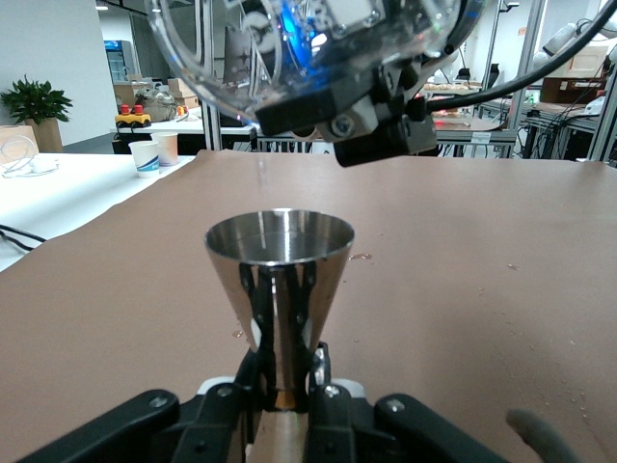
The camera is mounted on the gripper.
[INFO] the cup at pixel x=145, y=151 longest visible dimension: 0.089 meters.
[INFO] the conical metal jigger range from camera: 0.102 meters.
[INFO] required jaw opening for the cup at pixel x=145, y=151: 0.057 meters.
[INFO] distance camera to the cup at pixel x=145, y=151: 0.942 meters.
